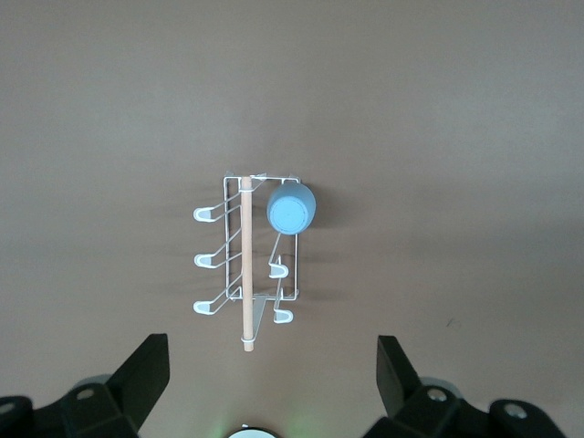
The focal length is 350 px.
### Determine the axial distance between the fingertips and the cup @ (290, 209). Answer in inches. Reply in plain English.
Ignoring sideways offset, the cup @ (290, 209) is ahead of the fingertips along the approach axis by 12.6 in.

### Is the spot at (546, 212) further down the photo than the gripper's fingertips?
No.

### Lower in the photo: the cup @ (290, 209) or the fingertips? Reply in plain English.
The fingertips are lower in the photo.

